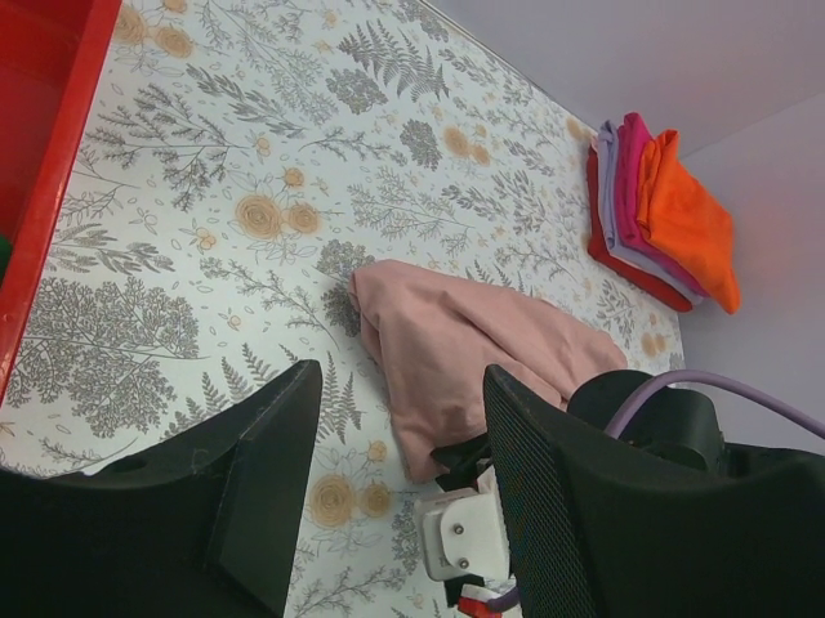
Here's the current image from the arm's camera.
Operator: Given the gripper's current pointing direction, how far ahead of the fingertips is the red tray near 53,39, in centimetres?
Robot: 29.0 centimetres
Operator: Compute the lateral displacement of the red tray from the center of the fingertips. (in centimetres)
Robot: left by 24.6 centimetres
Operator: Estimate the straight-line distance from the gripper tips to the pink cloth near 433,328. (in centimetres)
Robot: 28.0 centimetres
